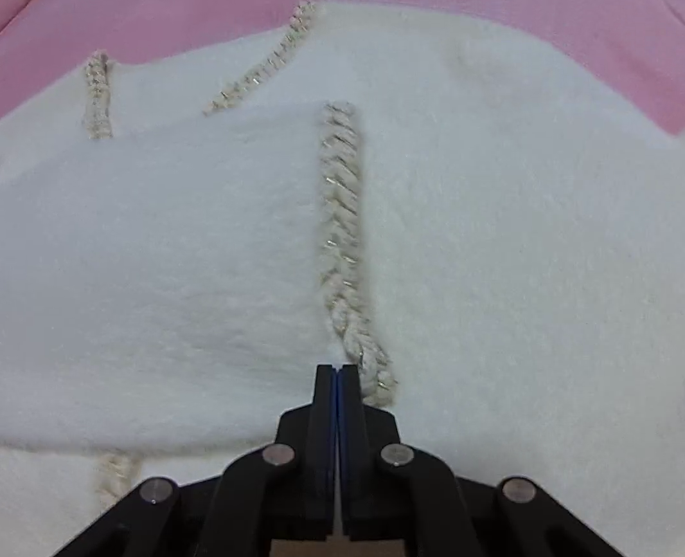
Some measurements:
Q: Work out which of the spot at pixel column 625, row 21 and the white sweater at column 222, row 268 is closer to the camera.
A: white sweater at column 222, row 268
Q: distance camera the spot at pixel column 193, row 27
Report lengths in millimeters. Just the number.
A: 266
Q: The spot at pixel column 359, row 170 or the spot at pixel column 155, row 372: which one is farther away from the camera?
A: spot at pixel column 359, row 170
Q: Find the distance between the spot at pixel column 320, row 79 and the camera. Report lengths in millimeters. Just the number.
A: 197
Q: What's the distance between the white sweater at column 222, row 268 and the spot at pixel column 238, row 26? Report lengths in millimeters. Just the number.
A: 217
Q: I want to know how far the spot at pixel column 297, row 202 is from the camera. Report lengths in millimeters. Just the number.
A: 160
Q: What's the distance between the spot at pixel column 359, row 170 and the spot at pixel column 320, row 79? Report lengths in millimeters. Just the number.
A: 72
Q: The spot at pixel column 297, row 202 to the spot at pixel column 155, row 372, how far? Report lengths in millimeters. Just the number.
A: 90
